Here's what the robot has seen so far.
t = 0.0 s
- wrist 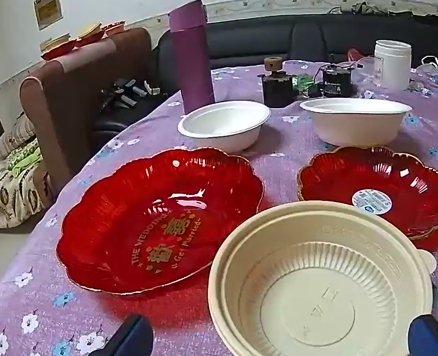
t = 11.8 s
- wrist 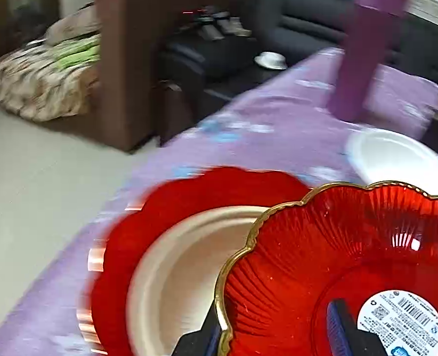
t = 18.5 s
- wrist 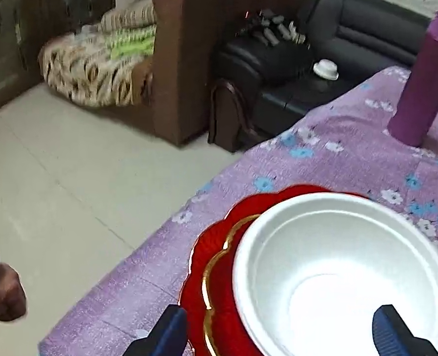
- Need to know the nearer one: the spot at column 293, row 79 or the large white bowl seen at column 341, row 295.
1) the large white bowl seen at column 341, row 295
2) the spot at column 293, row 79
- 1
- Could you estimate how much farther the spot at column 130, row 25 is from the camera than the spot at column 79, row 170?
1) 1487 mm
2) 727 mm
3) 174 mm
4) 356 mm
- 4
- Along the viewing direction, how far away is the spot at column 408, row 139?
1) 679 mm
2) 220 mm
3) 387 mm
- 3
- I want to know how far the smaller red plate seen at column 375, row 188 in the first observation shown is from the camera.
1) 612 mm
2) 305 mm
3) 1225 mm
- 2
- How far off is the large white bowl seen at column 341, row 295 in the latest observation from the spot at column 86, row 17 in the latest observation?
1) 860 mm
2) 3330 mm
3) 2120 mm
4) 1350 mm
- 2
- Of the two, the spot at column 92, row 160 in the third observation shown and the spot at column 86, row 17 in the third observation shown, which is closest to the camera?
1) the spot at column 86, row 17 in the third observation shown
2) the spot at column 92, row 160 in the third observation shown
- 2
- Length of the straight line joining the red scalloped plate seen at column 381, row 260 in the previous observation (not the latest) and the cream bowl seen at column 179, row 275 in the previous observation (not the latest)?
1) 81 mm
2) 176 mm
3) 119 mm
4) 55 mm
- 3
